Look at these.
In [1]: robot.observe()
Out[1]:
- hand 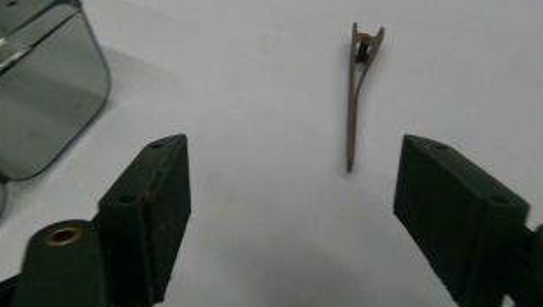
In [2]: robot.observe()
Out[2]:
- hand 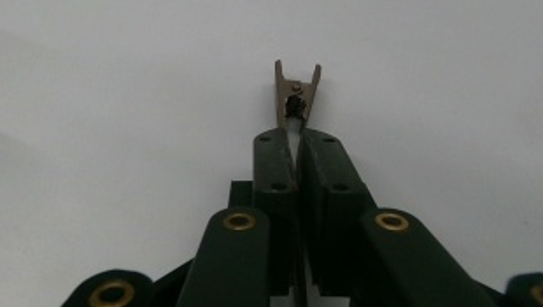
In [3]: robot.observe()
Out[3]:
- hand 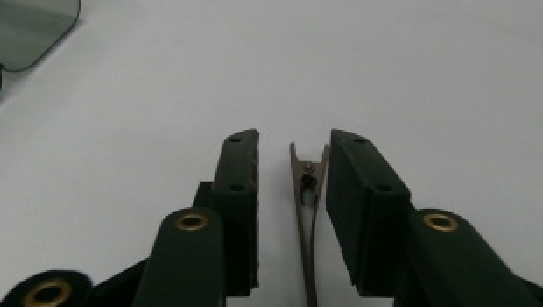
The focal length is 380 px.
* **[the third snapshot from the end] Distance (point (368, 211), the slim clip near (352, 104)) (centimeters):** 5.0
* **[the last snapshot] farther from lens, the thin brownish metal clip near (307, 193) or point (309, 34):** point (309, 34)
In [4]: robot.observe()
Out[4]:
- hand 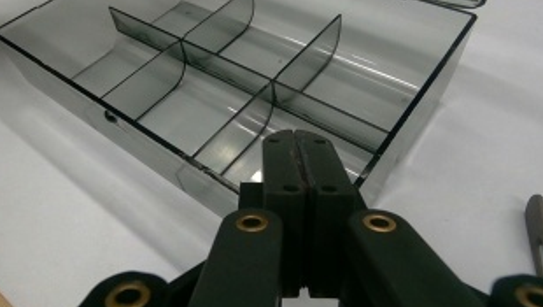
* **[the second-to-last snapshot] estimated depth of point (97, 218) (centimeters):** 13.9
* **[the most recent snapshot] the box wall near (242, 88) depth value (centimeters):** 18.8
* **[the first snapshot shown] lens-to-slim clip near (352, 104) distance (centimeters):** 16.4
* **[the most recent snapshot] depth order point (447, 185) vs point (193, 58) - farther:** point (193, 58)
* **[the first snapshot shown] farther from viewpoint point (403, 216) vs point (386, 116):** point (386, 116)
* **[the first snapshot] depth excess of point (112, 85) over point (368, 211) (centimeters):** 3.9
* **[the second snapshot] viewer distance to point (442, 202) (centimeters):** 11.1
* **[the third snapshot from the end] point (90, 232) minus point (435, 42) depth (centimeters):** -3.3
